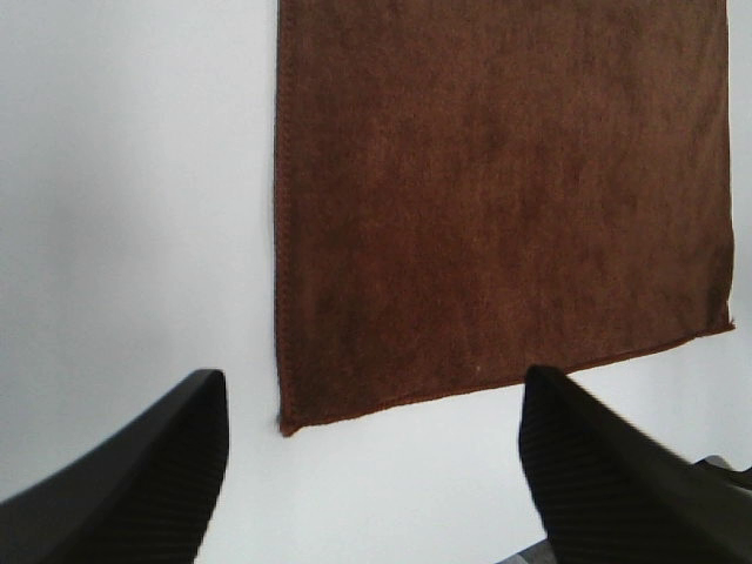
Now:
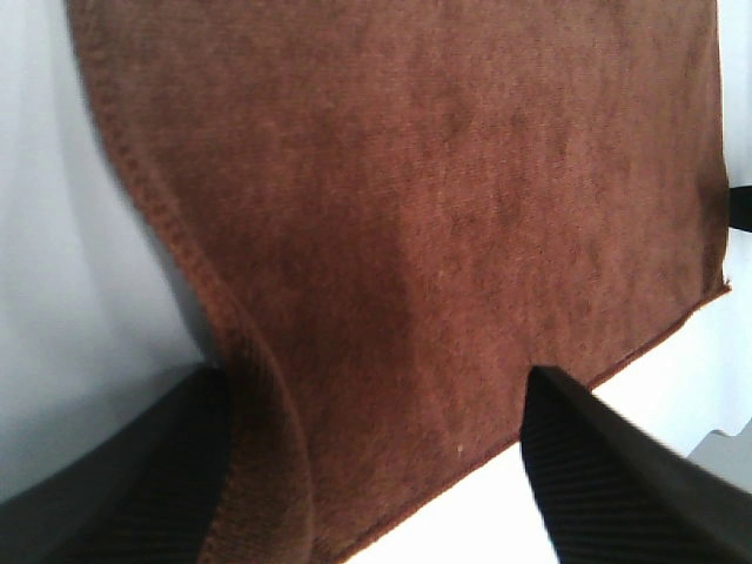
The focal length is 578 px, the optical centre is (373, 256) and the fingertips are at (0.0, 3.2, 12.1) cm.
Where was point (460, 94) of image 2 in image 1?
[498, 124]
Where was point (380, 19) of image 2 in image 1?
[447, 69]
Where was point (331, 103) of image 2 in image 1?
[412, 115]
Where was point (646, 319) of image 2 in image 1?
[647, 328]
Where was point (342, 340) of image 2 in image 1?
[404, 262]
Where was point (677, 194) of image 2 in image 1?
[683, 235]
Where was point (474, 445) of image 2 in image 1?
[489, 371]
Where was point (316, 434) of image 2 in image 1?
[381, 316]
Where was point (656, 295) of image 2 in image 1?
[657, 312]
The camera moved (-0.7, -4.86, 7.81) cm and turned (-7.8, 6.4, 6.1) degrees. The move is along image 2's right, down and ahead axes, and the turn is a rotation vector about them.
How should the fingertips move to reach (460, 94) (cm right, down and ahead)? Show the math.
Match in image 1: (498, 124)
Lens distortion: small
With the camera's turn undone = (498, 124) rotated by (7.8, -6.4, -6.1) degrees = (416, 31)
Shift in y = 31 - 94 = -63 px
Pixels from centre = 31 - 256 = -225 px
Depth = (focal length * move down - pixels from centre * move ahead) / shift = (578 * (-4.86) - (-225) * 7.81) / (-63) = (-2809.08 - (-1757.25)) / (-63) = -1051.83 / (-63) = 16.7 cm
Right of the camera = (x - centre x) * depth / focal length = (460 - 373) * 16.7 / 578 = 2.5 cm
Down from the camera = (y - centre y) * depth / focal length = (94 - 256) * 16.7 / 578 = -4.7 cm
Offset = (right, down, depth) - fingertips = (2.5, -4.7, 16.7) - (0.0, 3.2, 12.1) = (2.5, -7.9, 4.6) cm
Would closing now pinch that exact spot? no
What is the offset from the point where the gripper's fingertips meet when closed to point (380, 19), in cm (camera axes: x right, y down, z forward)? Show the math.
Match in image 1: (447, 69)
Lens distortion: small
With the camera's turn undone = (447, 69) rotated by (7.8, -6.4, -6.1) degrees = (359, -25)
Shift in y = -25 - 19 = -44 px
Pixels from centre = -25 - 256 = -281 px
Depth = (focal length * move down - pixels from centre * move ahead) / shift = (578 * (-4.86) - (-281) * 7.81) / (-44) = (-2809.08 - (-2194.61)) / (-44) = -614.47 / (-44) = 14.0 cm
Right of the camera = (x - centre x) * depth / focal length = (380 - 373) * 14.0 / 578 = 0.2 cm
Down from the camera = (y - centre y) * depth / focal length = (19 - 256) * 14.0 / 578 = -5.7 cm
Offset = (right, down, depth) - fingertips = (0.2, -5.7, 14.0) - (0.0, 3.2, 12.1) = (0.2, -8.9, 1.9) cm
Would closing now pinch that exact spot? no
